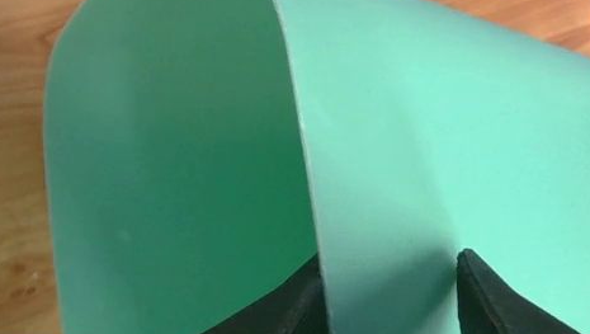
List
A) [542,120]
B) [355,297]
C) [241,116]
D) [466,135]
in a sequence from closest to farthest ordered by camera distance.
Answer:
[355,297] < [466,135] < [542,120] < [241,116]

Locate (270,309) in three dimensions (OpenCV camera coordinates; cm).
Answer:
(-0.4, 2.6, 10.0)

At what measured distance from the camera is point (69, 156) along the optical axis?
226 millimetres

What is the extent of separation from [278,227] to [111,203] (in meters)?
0.065

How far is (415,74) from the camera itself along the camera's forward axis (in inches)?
5.63

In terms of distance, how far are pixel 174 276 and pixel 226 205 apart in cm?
3.5

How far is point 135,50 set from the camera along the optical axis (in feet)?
0.671

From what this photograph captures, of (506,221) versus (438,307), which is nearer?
(438,307)

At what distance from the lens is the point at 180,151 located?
22.4 cm

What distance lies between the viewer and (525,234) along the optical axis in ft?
0.540

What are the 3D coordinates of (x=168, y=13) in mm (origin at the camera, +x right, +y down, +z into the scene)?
(-40, -50, 193)

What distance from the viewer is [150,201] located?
8.99 inches

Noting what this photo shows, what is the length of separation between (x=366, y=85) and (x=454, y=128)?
34 millimetres

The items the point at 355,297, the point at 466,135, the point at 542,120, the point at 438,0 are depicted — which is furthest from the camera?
the point at 438,0

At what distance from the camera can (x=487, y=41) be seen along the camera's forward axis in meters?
0.181

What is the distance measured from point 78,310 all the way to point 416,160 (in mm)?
162

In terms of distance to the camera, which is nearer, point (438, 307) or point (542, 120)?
point (438, 307)

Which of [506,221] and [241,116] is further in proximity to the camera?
[241,116]

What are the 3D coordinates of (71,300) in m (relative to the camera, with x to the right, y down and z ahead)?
(-0.087, 0.053, 0.235)

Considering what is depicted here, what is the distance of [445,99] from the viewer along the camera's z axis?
149mm

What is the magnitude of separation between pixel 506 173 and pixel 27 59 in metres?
0.234

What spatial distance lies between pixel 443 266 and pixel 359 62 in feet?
0.182

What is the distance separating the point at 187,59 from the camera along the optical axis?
0.206 m
